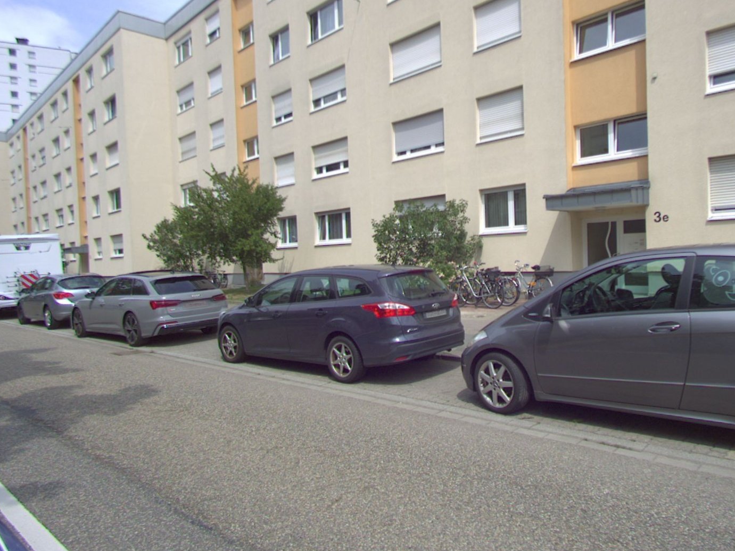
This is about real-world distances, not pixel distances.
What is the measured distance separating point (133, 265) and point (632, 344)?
3251cm

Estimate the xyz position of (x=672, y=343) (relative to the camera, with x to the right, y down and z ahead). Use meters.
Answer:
(2.40, 0.52, 3.99)

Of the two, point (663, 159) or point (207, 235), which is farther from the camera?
point (207, 235)

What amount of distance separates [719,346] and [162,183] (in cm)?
3412

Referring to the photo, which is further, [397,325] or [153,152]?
[153,152]

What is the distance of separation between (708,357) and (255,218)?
60.1 feet

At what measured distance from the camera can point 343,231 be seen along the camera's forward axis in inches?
850

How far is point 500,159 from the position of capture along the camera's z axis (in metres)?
15.4

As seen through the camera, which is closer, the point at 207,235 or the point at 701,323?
the point at 701,323

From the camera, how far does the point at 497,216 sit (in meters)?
16.3

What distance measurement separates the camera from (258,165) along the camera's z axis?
87.3 feet

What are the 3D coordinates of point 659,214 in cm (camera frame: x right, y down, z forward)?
(699, -142, 1212)

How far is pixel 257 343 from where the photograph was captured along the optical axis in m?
8.06

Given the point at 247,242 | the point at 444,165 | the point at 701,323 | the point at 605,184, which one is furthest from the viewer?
the point at 247,242

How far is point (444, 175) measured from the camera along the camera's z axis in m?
17.1

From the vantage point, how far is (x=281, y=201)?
2108 cm

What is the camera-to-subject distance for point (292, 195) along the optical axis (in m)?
23.9

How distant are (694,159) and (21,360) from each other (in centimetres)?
1434

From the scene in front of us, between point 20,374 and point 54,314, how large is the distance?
7.07 metres

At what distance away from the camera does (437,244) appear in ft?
49.6

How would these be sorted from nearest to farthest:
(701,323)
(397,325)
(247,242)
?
1. (701,323)
2. (397,325)
3. (247,242)

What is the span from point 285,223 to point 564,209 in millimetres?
15283

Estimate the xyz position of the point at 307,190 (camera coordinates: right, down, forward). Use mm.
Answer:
(-2515, -3535, 23026)
